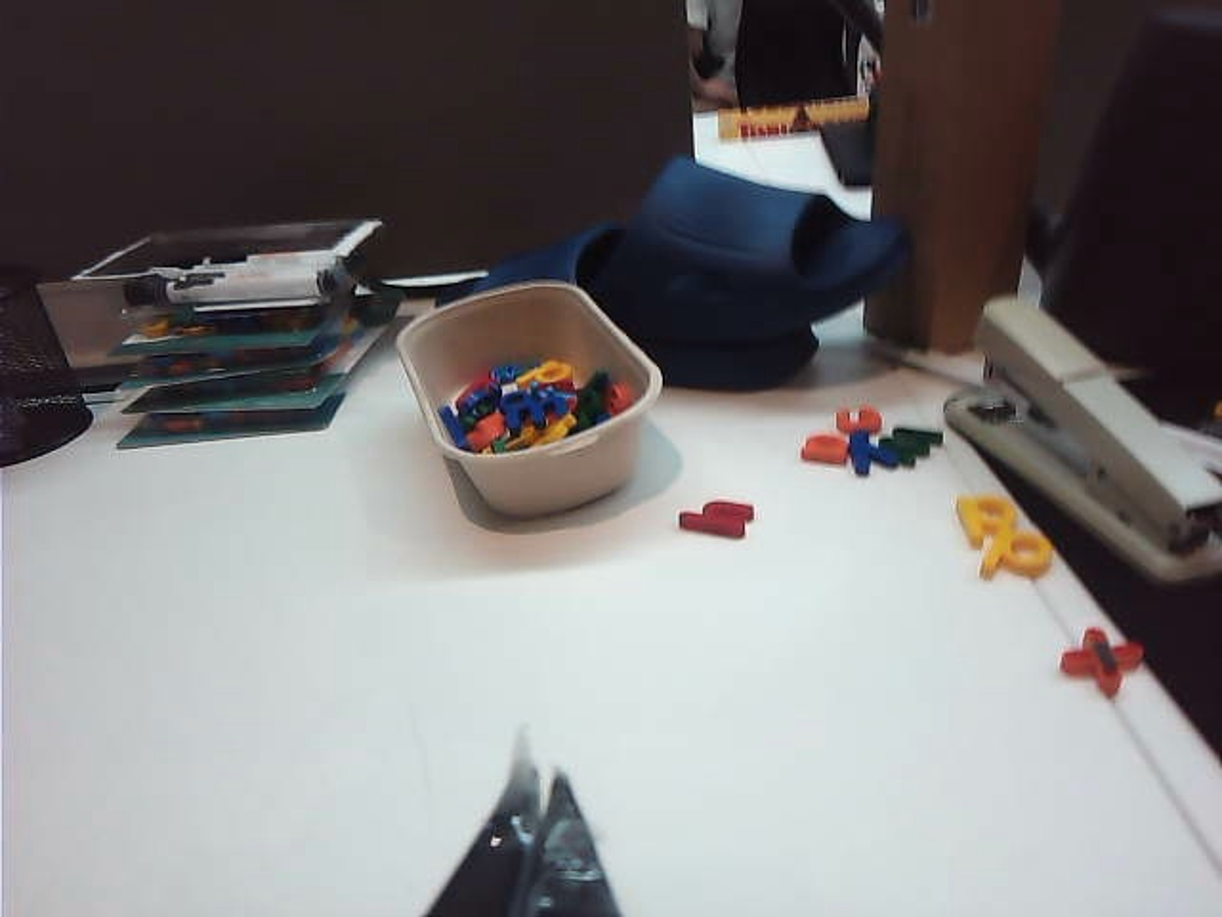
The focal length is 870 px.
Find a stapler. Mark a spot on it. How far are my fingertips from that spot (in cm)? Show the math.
Where the fingertips would meet: at (540, 794), depth: about 9.6 cm
Stapler: at (1051, 411), depth: about 39.3 cm
Forward = object depth - fingertip depth = 39.3 - 9.6 = 29.7 cm
Right of the fingertips: about 20.2 cm
Down from the fingertips: about -5.7 cm
Straight-line distance = sqrt(forward^2 + right^2 + down^2) = sqrt(29.7^2 + 20.2^2 + (-5.7)^2) = 36.4 cm
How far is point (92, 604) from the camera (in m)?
0.397
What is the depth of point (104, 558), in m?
0.428
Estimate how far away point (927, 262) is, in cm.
51.3
